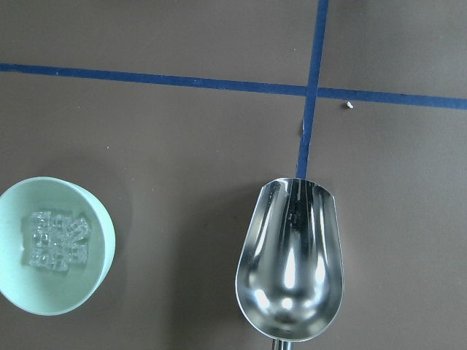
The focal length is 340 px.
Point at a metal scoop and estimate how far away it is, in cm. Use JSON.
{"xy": [289, 281], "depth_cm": 32.1}
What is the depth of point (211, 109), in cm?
36.0
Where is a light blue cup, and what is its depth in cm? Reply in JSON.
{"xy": [44, 292], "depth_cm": 36.3}
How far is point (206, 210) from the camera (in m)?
0.361
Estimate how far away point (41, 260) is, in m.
0.376
